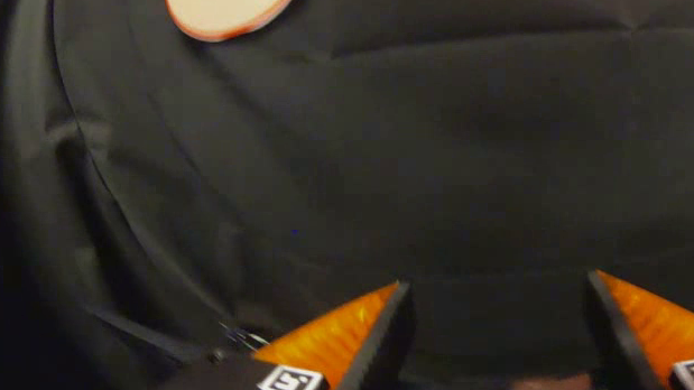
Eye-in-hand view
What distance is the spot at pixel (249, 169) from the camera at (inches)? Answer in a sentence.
The spot at pixel (249, 169) appears at a camera distance of 21.8 in.
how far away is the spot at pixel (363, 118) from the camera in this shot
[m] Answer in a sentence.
The distance between the lens and the spot at pixel (363, 118) is 0.420 m.
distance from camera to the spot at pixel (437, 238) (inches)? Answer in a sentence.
In camera coordinates, the spot at pixel (437, 238) has a depth of 19.4 in.
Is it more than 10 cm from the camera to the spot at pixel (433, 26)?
Yes
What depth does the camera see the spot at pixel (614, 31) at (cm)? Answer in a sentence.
The range from the camera to the spot at pixel (614, 31) is 24.8 cm.
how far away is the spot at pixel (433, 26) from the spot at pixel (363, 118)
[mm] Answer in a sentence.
The segment joining the spot at pixel (363, 118) and the spot at pixel (433, 26) has a length of 145 mm.
